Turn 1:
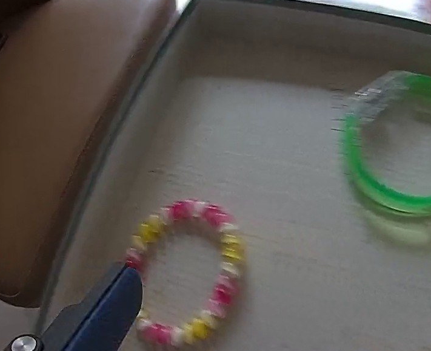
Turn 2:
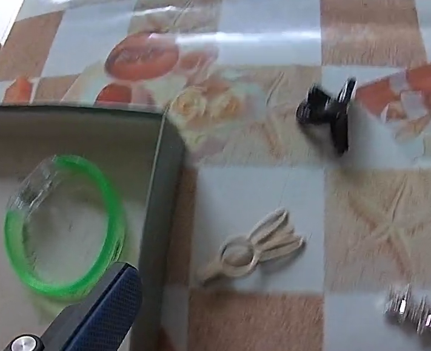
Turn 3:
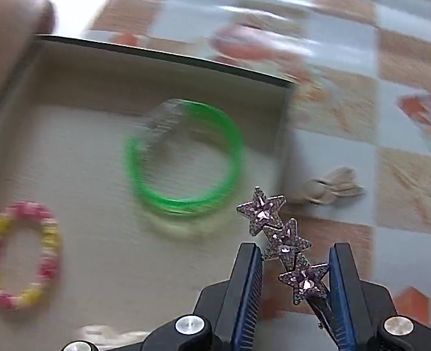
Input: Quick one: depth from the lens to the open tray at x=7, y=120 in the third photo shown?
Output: Looking through the camera, the open tray at x=7, y=120 in the third photo shown is about 25.4 centimetres away.
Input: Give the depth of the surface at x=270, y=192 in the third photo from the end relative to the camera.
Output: The surface at x=270, y=192 in the third photo from the end has a depth from the camera of 18.7 centimetres.
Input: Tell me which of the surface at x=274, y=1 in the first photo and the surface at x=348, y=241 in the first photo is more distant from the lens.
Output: Looking at the surface at x=274, y=1 in the first photo and the surface at x=348, y=241 in the first photo, the one further back is the surface at x=274, y=1 in the first photo.
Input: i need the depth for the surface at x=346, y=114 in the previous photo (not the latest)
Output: The surface at x=346, y=114 in the previous photo (not the latest) has a depth from the camera of 19.2 centimetres.
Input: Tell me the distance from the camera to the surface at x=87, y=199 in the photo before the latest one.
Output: The surface at x=87, y=199 in the photo before the latest one appears at a camera distance of 20.3 centimetres.
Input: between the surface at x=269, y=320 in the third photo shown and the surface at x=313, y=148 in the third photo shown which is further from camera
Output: For the surface at x=269, y=320 in the third photo shown versus the surface at x=313, y=148 in the third photo shown, the deeper object is the surface at x=313, y=148 in the third photo shown.
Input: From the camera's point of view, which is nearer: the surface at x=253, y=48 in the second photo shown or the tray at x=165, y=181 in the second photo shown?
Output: Between the surface at x=253, y=48 in the second photo shown and the tray at x=165, y=181 in the second photo shown, the one that comes first in depth is the tray at x=165, y=181 in the second photo shown.
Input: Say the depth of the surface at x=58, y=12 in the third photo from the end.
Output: The camera sees the surface at x=58, y=12 in the third photo from the end at a depth of 52.4 centimetres.
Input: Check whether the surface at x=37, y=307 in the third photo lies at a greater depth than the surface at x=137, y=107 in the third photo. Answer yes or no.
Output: No.
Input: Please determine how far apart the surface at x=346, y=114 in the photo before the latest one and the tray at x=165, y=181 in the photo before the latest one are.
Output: Taking depth into account, the surface at x=346, y=114 in the photo before the latest one and the tray at x=165, y=181 in the photo before the latest one are 10.2 centimetres apart.
